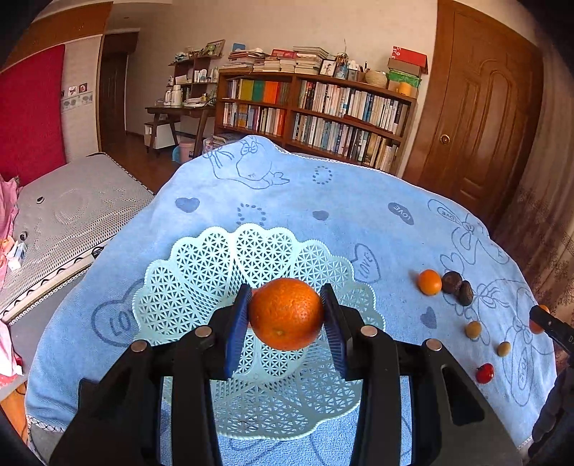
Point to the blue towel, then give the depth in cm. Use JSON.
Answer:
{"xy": [323, 204], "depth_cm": 42.0}

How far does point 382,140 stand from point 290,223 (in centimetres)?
116.1

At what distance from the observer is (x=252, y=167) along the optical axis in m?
0.427

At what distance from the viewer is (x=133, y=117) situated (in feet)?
11.221

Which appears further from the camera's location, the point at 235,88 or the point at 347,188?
the point at 235,88

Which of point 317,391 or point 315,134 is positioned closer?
point 317,391

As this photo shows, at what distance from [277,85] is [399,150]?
1.041m

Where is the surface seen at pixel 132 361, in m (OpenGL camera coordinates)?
(-0.052, -0.044, -0.053)

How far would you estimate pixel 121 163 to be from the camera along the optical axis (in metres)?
2.308

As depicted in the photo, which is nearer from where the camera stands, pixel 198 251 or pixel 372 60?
pixel 198 251

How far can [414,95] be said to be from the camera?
0.939 metres

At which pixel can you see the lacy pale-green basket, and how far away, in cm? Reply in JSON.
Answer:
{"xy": [201, 272], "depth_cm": 22.2}

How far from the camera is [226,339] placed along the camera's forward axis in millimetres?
73

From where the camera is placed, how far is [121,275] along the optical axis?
0.176 meters

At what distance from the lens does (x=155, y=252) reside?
0.207 meters

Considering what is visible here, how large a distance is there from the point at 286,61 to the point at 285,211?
1.447m

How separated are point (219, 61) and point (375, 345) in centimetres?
268.8

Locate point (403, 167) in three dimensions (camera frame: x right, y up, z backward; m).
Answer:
(0.835, 0.475, -1.343)

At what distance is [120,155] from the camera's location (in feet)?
8.414
